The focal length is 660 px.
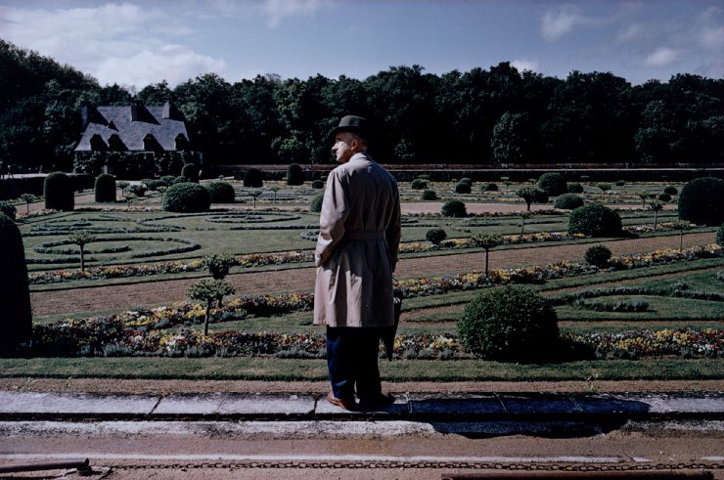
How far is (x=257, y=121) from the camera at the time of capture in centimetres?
4987

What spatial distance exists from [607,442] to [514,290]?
2.55 m

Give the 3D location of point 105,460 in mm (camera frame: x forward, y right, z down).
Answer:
(3799, -1489, 1282)

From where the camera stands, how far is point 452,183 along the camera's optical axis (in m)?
42.0

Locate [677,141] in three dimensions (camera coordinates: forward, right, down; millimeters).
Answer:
(45080, 21625, -6773)

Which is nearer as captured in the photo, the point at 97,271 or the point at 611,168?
the point at 97,271

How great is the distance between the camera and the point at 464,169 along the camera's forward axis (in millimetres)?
44938

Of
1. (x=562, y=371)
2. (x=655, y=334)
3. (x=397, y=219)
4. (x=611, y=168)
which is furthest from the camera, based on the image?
(x=611, y=168)

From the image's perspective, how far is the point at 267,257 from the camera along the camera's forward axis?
13.3 metres

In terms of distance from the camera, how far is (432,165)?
45.2m

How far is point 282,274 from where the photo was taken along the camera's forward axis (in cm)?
1203

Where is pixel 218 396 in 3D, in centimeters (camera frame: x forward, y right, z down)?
(480, -105, 114)

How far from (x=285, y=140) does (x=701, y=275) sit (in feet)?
125

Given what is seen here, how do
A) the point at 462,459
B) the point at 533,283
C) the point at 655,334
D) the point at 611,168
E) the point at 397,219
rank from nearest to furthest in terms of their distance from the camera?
the point at 462,459, the point at 397,219, the point at 655,334, the point at 533,283, the point at 611,168

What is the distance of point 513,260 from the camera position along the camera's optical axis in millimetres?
13516

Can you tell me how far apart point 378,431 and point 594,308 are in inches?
224

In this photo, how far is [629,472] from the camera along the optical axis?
346 centimetres

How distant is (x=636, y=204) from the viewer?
26036 millimetres

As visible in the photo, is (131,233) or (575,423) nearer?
(575,423)

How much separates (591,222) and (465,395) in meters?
13.1

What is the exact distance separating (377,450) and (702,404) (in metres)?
2.41

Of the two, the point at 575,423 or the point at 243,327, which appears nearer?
the point at 575,423

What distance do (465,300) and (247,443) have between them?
19.9ft
